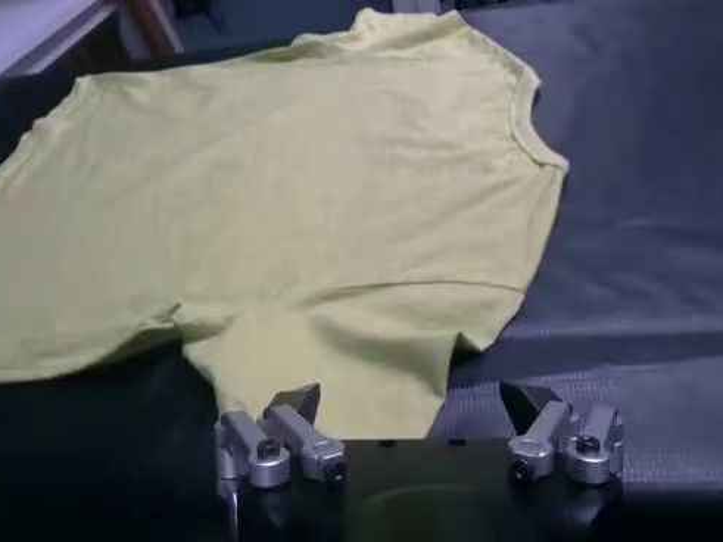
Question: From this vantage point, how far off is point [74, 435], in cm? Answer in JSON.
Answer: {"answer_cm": 30.8}

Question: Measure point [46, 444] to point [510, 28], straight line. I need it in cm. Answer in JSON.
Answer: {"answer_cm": 62.4}

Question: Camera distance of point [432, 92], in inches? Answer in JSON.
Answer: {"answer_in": 20.3}

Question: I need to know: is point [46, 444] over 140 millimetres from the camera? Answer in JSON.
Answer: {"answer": true}

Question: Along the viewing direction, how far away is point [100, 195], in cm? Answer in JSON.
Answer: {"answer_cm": 50.0}

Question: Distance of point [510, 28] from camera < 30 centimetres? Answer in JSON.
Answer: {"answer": false}

